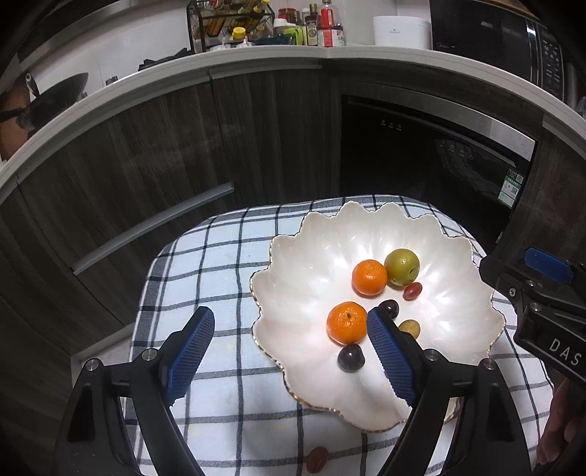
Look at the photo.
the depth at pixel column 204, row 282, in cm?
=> About 30.5 centimetres.
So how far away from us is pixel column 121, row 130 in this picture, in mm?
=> About 357 millimetres.
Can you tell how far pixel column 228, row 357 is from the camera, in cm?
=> About 22.7 centimetres.
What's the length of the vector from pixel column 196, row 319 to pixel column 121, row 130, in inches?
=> About 21.2 inches.
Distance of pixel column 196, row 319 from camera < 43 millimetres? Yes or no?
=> No.
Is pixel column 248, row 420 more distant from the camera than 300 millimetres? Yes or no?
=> No.
